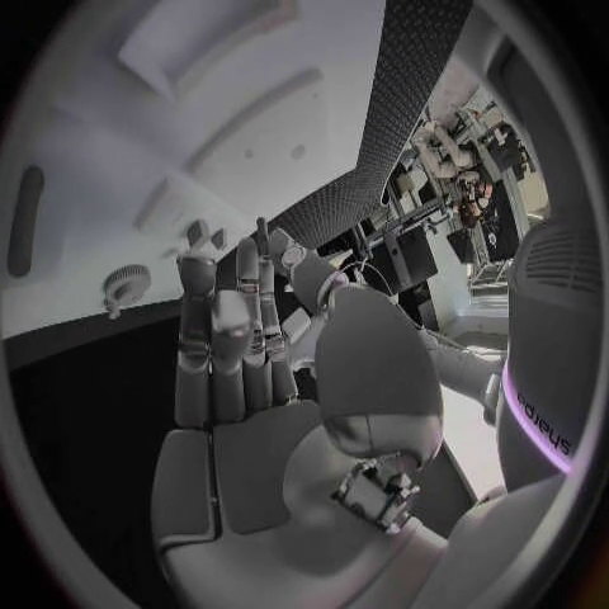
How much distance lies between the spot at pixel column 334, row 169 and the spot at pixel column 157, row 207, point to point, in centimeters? 21
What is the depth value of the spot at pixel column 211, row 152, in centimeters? 10
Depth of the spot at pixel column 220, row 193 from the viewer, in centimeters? 14
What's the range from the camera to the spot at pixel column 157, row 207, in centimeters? 11
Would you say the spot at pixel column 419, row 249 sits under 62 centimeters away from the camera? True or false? false
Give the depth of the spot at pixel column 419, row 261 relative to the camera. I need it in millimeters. 1020
